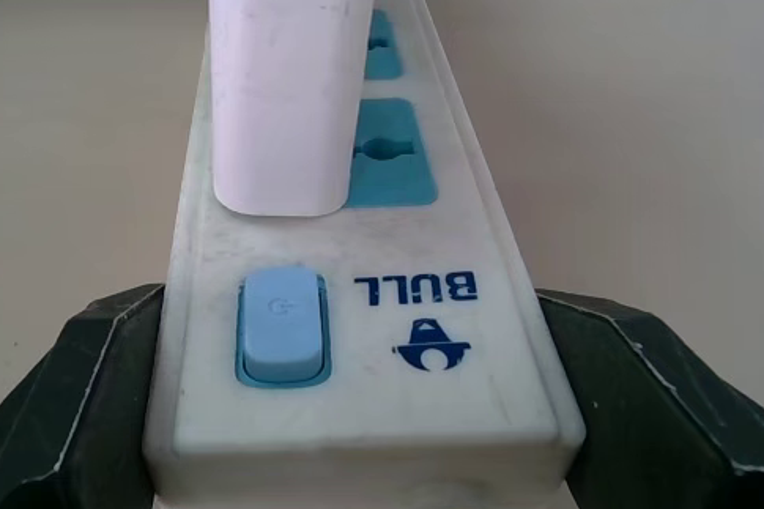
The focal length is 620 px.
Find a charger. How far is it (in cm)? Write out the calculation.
Position in the image: (278, 46)
Endpoints: (208, 44), (367, 44)
Span in the image = 367 − 208 = 159 px
Real span ≈ 2.2 cm
Depth = focal length × real span ÷ span in the image = 620 × 2.2 ÷ 159 = 8.6 cm
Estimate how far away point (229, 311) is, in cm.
8.8
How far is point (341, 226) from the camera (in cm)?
9.7
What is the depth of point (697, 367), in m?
0.07
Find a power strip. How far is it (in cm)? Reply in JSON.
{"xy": [345, 345], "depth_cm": 8.4}
